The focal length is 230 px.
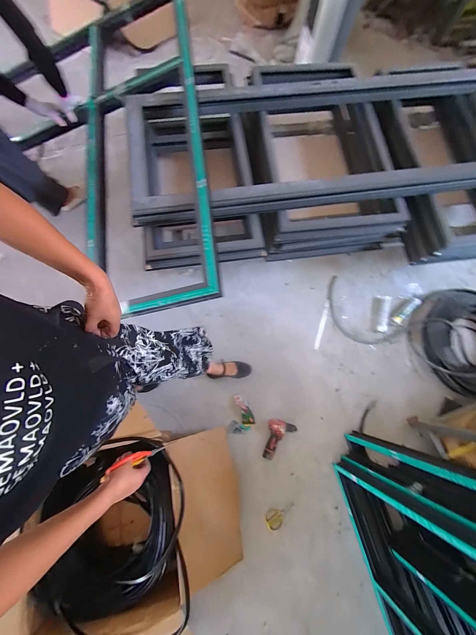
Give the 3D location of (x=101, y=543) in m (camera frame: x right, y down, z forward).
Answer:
(-0.660, 1.092, 1.125)

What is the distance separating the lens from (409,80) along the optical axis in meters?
1.261

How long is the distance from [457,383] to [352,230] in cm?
109.8

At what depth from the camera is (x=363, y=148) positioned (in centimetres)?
166.4

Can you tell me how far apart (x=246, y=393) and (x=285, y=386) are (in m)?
0.236

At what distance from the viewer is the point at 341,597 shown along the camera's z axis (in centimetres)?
122.9

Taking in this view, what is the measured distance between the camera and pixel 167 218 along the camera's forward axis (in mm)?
1043

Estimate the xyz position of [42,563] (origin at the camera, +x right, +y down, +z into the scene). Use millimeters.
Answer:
(-288, 362, 343)

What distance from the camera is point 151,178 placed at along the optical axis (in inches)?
56.92

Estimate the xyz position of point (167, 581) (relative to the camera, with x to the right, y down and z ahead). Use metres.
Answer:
(-0.313, 1.168, 1.030)

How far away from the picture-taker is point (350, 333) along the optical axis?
145.3 cm

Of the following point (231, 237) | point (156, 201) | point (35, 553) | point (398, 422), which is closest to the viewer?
point (35, 553)

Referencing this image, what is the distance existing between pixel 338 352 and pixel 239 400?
66.1cm

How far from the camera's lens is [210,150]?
1.352 m

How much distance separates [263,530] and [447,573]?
0.783 metres

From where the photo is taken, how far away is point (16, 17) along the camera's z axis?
954mm

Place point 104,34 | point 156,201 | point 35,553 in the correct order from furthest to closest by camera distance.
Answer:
point 104,34 > point 156,201 > point 35,553

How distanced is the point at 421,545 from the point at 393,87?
2.359 meters

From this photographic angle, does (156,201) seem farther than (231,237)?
No

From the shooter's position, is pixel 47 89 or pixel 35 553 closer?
pixel 35 553

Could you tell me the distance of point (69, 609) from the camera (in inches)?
37.75

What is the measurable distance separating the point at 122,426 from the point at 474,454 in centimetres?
150.1
